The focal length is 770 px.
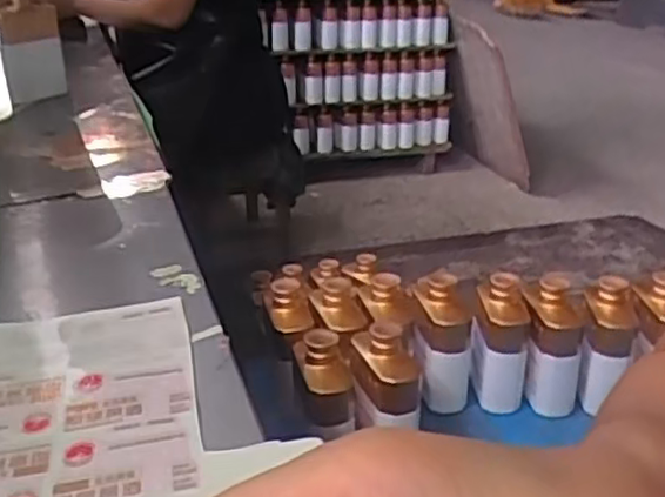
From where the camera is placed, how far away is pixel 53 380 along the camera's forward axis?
494 millimetres

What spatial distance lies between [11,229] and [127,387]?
0.339 m

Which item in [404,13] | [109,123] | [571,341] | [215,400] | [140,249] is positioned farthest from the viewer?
[404,13]

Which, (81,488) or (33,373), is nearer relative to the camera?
(81,488)

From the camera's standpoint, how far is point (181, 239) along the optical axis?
0.674 meters

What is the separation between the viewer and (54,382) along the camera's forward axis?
490 mm

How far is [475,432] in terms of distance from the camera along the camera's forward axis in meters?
1.034

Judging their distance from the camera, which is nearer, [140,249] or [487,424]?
[140,249]

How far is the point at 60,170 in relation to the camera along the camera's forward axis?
2.902 feet

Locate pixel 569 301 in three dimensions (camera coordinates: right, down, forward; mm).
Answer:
(304, 68, 987)

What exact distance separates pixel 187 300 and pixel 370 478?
44.7 cm

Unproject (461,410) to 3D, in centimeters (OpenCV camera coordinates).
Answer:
(17.3, 21.8, 104.0)

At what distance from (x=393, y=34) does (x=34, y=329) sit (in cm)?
247.5

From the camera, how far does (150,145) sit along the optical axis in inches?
37.18

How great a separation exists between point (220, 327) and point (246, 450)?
0.138 m

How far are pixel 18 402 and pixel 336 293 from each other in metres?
0.563

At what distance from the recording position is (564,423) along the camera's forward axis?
3.312 ft

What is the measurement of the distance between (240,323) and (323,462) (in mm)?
1354

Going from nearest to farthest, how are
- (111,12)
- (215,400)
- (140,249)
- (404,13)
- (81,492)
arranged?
(81,492) < (215,400) < (140,249) < (111,12) < (404,13)

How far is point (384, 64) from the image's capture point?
9.513 feet

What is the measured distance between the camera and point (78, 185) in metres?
0.827

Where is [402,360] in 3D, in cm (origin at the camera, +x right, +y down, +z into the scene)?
(7.9, 12.6, 87.2)

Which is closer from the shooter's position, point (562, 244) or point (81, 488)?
point (81, 488)
